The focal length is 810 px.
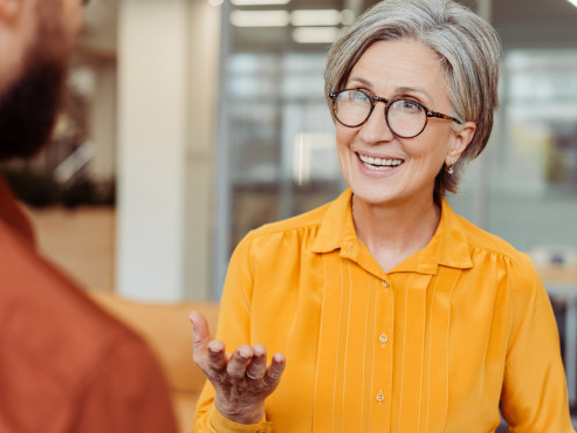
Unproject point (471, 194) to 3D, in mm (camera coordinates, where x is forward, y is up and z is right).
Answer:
(5482, 147, 1239)

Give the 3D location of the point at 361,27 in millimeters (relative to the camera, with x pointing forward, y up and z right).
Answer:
(1523, 356, 137)

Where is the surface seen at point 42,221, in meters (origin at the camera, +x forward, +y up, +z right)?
(8.67, -0.06, -2.62)

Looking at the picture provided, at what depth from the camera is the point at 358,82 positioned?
151 centimetres

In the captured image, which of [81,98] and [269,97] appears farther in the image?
[81,98]

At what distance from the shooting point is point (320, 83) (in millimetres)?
5903

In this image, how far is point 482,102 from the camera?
1564mm

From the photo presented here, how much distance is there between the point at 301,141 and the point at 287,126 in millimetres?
160

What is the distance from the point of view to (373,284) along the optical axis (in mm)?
1526

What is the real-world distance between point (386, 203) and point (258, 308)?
31 centimetres

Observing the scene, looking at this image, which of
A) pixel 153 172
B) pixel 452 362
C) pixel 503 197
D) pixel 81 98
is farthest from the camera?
pixel 81 98

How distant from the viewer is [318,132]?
5.97 metres

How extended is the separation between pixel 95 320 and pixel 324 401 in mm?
962

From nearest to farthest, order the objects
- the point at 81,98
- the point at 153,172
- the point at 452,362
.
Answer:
the point at 452,362, the point at 153,172, the point at 81,98

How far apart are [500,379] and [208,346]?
615mm

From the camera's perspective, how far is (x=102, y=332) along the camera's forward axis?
1.86 ft

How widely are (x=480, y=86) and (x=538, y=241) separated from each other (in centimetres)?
408

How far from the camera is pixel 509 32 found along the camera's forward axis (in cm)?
537

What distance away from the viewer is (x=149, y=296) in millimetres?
6635

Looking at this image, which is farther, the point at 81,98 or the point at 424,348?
the point at 81,98

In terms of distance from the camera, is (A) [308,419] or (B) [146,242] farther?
(B) [146,242]

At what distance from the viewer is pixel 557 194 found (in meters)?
5.32

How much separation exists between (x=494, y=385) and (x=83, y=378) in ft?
3.56
